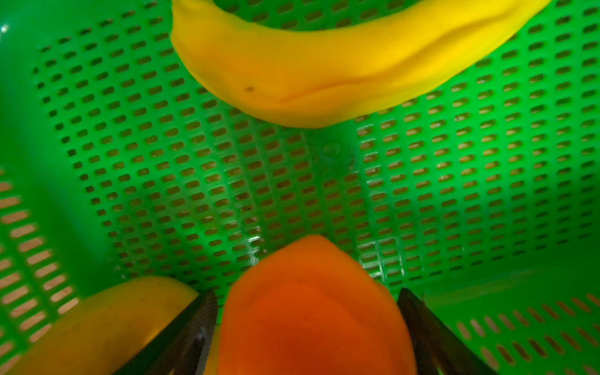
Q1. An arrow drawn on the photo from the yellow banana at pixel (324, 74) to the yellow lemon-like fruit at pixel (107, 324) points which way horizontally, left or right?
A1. left

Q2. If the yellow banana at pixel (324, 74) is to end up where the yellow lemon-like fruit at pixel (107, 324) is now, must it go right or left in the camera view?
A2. left

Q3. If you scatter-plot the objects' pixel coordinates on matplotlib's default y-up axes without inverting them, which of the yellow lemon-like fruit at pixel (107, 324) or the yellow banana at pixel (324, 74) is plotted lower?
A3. the yellow banana

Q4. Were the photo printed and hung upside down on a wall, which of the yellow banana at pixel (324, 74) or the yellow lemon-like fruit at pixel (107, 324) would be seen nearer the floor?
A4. the yellow banana

